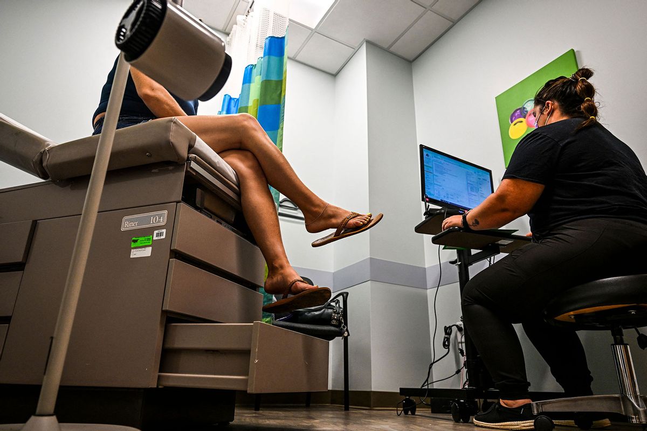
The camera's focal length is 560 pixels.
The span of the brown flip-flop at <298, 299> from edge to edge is nine centimetres.
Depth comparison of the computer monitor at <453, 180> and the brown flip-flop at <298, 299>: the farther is the computer monitor.
